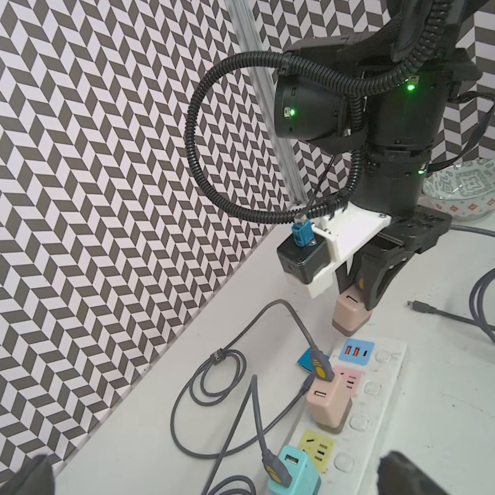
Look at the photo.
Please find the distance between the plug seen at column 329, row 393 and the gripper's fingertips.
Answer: Something like 0.277m.
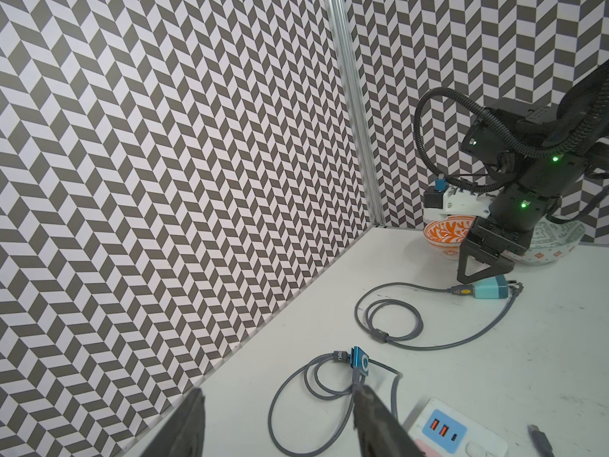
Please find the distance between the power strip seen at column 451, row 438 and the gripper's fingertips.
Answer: Something like 0.334m.
